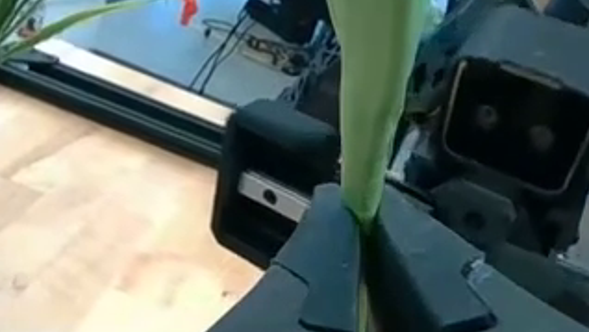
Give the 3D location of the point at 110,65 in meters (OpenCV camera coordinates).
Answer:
(-0.259, -0.141, 0.837)

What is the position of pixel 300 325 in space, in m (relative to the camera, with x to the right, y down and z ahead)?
(0.001, 0.016, 0.063)

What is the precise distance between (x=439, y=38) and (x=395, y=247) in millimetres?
248

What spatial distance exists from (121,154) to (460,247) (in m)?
0.604

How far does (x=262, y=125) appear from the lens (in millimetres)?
204

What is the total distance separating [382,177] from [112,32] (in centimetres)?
350.1

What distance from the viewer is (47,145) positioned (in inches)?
24.02

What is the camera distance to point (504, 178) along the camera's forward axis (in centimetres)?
19.5

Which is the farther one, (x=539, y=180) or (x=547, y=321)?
(x=539, y=180)

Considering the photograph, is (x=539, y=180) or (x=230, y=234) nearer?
(x=539, y=180)

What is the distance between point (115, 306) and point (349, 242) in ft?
1.319

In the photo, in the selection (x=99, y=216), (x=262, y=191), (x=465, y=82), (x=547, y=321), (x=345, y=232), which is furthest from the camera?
(x=99, y=216)

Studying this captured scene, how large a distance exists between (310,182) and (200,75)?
3104 millimetres

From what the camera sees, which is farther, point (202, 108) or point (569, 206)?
point (202, 108)

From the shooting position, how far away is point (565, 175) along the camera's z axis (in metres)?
0.185

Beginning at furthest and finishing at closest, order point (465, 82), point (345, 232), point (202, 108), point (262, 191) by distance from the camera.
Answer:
point (202, 108), point (262, 191), point (465, 82), point (345, 232)

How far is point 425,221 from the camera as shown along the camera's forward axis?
0.089 m

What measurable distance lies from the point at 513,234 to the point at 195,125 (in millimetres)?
580

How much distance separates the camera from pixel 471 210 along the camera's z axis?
193mm

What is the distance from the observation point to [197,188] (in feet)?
2.109

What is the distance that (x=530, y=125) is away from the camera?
0.598 feet

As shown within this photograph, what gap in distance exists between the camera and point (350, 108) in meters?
0.096

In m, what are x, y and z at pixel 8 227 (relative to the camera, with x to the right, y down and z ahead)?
(-0.228, 0.048, 0.485)
